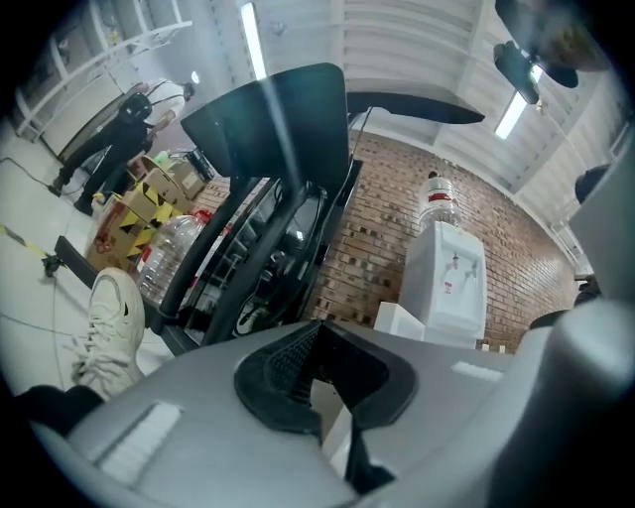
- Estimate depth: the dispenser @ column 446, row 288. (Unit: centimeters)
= 45.6
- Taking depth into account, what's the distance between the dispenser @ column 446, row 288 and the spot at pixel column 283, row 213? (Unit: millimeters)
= 620
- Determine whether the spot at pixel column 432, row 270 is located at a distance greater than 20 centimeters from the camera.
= yes
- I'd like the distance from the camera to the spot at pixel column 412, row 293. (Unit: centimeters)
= 56.5
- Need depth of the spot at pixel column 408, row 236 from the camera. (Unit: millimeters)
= 955
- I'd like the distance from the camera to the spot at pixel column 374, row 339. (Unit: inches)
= 3.1
